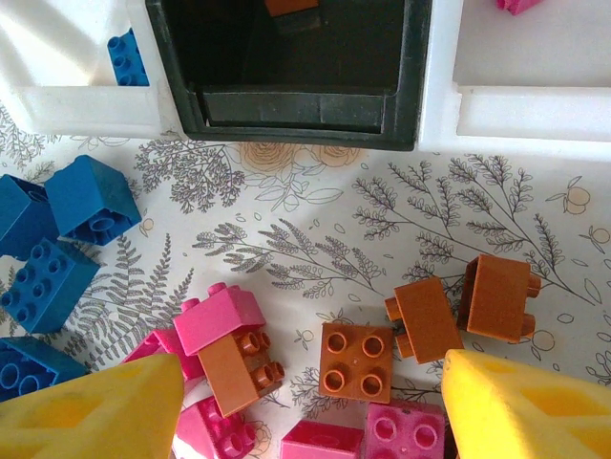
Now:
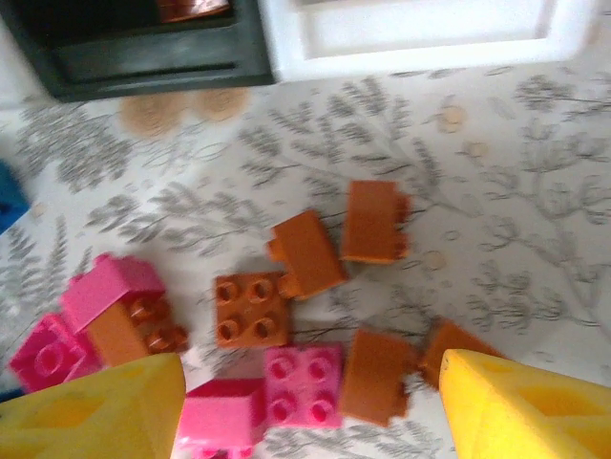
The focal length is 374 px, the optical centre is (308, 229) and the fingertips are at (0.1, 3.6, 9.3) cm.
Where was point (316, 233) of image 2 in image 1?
[440, 301]
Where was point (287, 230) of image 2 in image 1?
[409, 293]
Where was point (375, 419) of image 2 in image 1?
out of view
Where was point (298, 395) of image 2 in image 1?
[399, 457]
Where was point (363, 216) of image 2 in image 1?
[491, 292]
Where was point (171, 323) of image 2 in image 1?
[268, 357]
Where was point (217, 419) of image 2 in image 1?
out of view
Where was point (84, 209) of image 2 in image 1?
[192, 231]
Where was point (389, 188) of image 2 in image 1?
[522, 269]
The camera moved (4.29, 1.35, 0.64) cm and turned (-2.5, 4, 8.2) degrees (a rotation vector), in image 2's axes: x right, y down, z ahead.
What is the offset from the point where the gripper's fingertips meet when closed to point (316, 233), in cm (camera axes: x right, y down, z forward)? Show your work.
Same point in image 1: (440, 301)
Lens distortion: small
Corrected for the turn = (440, 301) rotated by (2.5, -4, -8.2) degrees = (418, 266)
Disparity in x = 418 − 316 = 102 px
Pixels from centre = 418 − 308 = 110 px
Depth = (focal length × move right − pixels from centre × move ahead) / disparity = (374 × 4.29 − 110 × 0.64) / 102 = (1604.46 − 70.4) / 102 = 1534.06 / 102 = 15.0 cm
Right of the camera = (x − centre x) × depth / focal length = (316 − 308) × 15.0 / 374 = 0.3 cm
Down from the camera = (y − centre y) × depth / focal length = (233 − 229) × 15.0 / 374 = 0.2 cm
Offset = (right, down, depth) − fingertips = (0.3, 0.2, 15.0) − (0.1, 3.6, 9.3) = (0.2, -3.4, 5.7) cm
Between the fingers? no
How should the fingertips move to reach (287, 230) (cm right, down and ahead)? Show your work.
Same point in image 1: (409, 293)
Lens distortion: small
Corrected for the turn = (409, 293) rotated by (2.5, -4, -8.2) degrees = (388, 263)
Disparity in x = 388 − 287 = 101 px
Pixels from centre = 388 − 308 = 80 px
Depth = (focal length × move right − pixels from centre × move ahead) / disparity = (374 × 4.29 − 80 × 0.64) / 101 = (1604.46 − 51.2) / 101 = 1553.26 / 101 = 15.4 cm
Right of the camera = (x − centre x) × depth / focal length = (287 − 308) × 15.4 / 374 = -0.9 cm
Down from the camera = (y − centre y) × depth / focal length = (230 − 229) × 15.4 / 374 = 0.0 cm
Offset = (right, down, depth) − fingertips = (-0.9, 0.0, 15.4) − (0.1, 3.6, 9.3) = (-1.0, -3.6, 6.1) cm
Between the fingers? no
